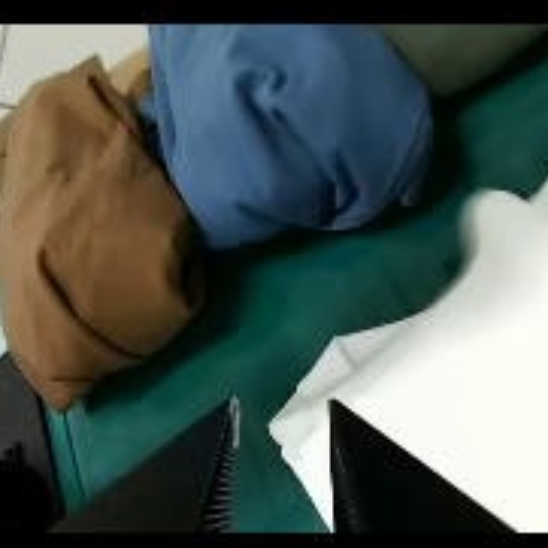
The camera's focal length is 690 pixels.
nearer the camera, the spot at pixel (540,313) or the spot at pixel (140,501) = spot at pixel (140,501)
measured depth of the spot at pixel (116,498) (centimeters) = 11.1
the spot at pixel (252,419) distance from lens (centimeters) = 37.4
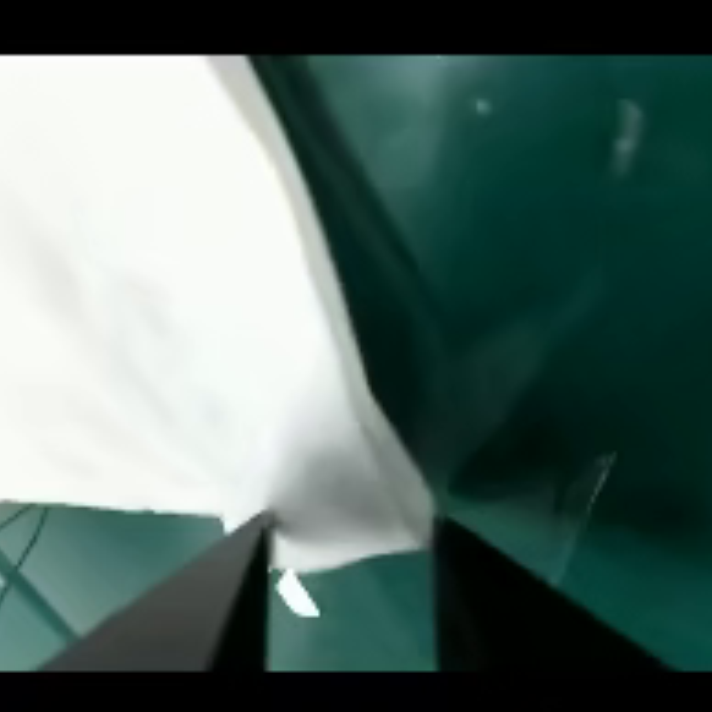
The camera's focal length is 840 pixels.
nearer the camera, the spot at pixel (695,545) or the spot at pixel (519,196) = spot at pixel (519,196)
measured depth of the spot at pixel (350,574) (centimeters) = 19.1
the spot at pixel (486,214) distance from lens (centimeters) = 12.1
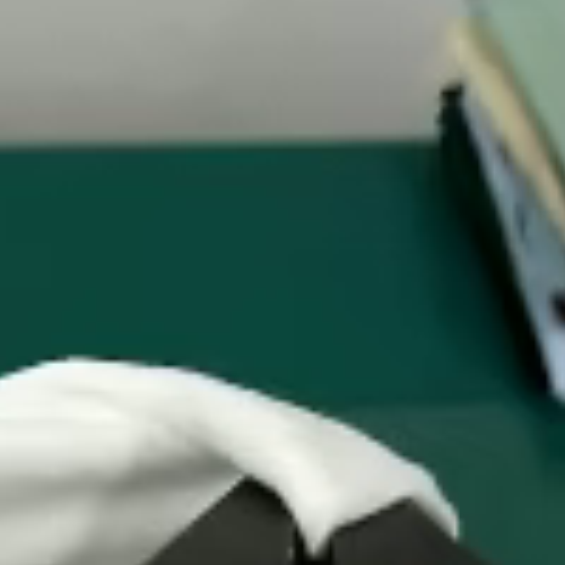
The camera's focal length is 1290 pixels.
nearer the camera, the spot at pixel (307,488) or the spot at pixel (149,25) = spot at pixel (307,488)
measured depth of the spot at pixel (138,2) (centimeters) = 78.1
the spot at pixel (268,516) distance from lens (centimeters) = 13.7
